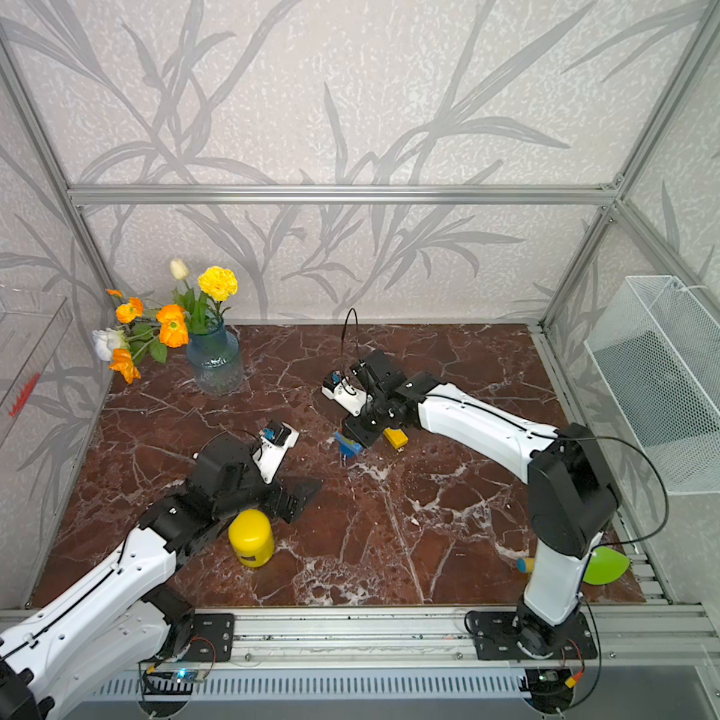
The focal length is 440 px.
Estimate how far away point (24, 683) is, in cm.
40.3
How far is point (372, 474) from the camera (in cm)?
95.0
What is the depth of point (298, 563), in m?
0.835
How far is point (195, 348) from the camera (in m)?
0.995
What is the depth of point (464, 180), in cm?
96.9
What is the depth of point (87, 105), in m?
0.837
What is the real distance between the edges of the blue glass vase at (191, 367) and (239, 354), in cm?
11.1
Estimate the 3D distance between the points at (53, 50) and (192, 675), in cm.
108.0
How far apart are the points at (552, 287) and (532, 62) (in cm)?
57.3
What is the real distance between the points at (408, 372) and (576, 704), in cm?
69.7
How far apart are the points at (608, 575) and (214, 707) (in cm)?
72.6
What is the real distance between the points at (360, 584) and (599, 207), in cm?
95.5
